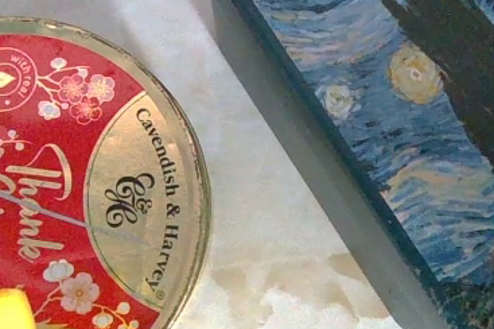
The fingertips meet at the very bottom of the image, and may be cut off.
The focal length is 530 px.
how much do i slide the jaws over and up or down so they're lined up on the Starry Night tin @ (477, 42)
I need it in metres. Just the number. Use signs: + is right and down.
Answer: 0.035, -0.041
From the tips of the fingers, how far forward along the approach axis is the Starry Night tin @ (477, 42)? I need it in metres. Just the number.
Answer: 0.032
